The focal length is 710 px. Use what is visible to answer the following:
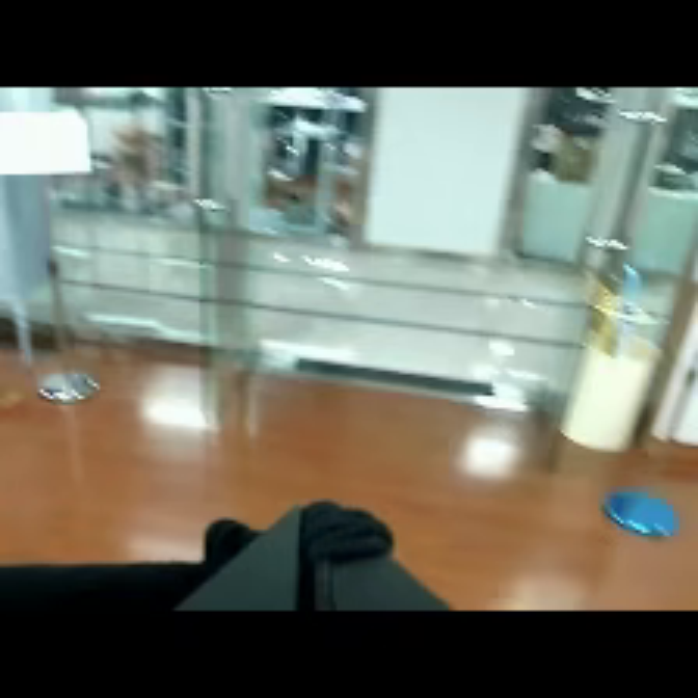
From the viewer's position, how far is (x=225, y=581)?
0.142m

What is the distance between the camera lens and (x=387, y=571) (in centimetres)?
15.0

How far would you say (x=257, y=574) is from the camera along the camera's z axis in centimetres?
14.6

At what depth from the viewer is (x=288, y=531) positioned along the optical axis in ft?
0.578
